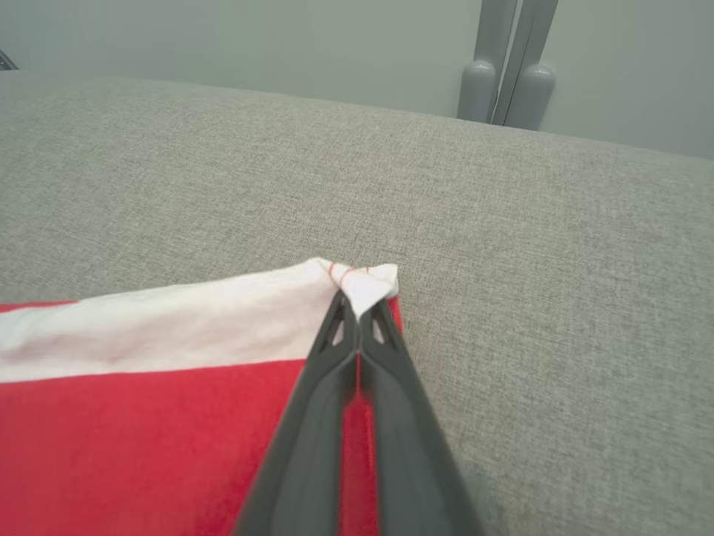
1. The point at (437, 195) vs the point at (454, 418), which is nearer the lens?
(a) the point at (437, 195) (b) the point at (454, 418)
b
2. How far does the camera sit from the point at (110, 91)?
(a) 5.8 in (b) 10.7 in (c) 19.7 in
b
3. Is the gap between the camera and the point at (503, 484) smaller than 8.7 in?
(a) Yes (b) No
a
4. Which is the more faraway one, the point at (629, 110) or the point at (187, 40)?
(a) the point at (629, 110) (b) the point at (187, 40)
b
